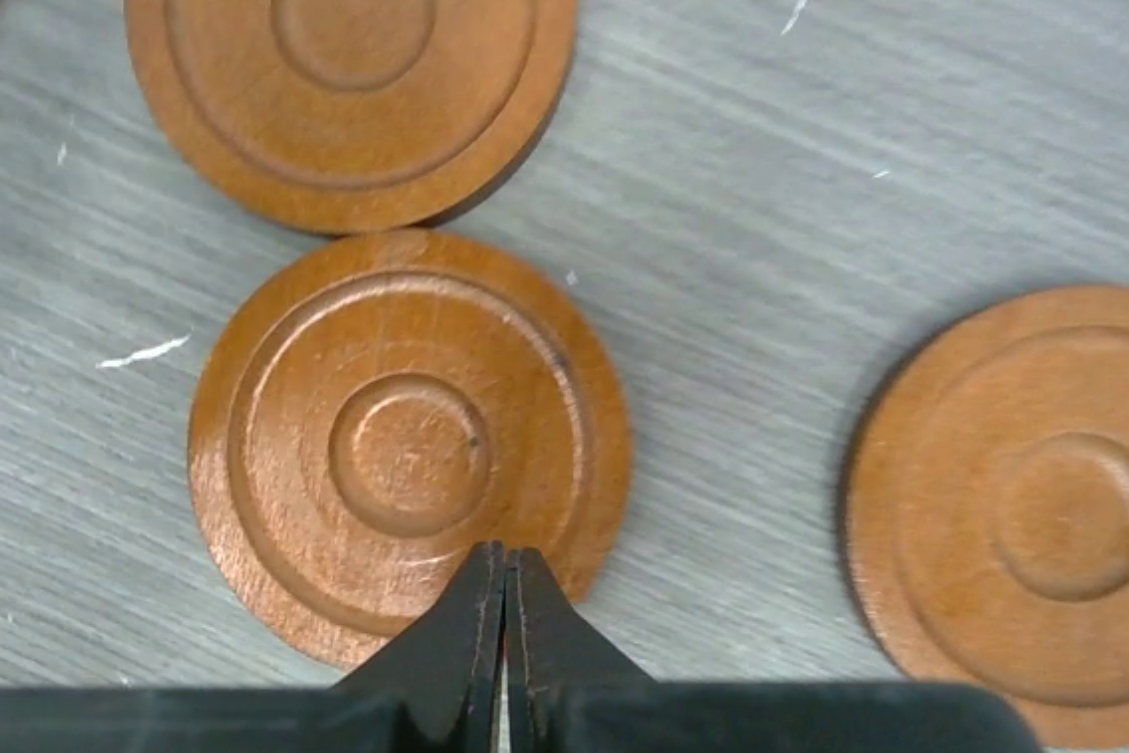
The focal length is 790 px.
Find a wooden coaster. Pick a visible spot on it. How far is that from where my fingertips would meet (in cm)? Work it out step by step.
Where the fingertips would meet: at (503, 563), depth ≈ 14.9 cm
Wooden coaster: at (359, 106), depth ≈ 18.9 cm
Ahead = object depth - fingertip depth = 18.9 - 14.9 = 4.0 cm
Right of the fingertips ≈ -3.6 cm
Down from the fingertips ≈ -10.6 cm
Total distance = √(ahead² + right² + down²) = √(4.0² + (-3.6)² + (-10.6)²) = 11.9 cm
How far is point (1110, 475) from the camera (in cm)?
18.5
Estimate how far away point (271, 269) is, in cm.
20.0
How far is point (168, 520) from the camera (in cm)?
20.5
